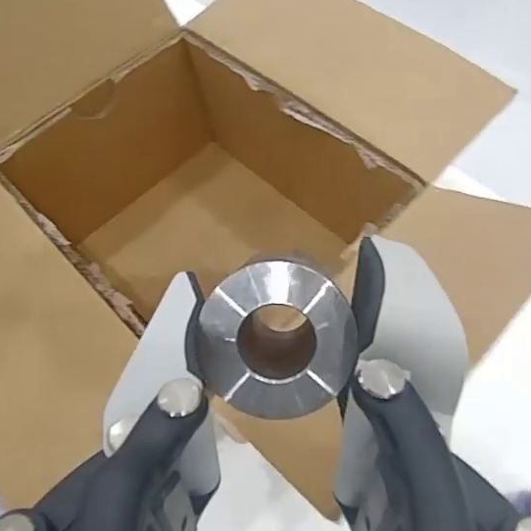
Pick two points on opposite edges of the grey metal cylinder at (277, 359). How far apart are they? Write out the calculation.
Actual size ≈ 3.5 cm
Endpoints: (277, 260), (277, 418)
Size in the image = 418 - 260 = 158 px
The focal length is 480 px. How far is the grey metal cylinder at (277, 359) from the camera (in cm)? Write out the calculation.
Distance from the camera = focal length * actual size / size in the image = 480 * 3.5 / 158 = 10.6 cm
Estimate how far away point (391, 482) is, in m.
0.075
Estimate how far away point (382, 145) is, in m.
0.378
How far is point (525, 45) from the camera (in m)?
1.545
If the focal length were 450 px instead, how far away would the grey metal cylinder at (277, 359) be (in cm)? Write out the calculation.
Distance from the camera = focal length * actual size / size in the image = 450 * 3.5 / 158 = 10.0 cm
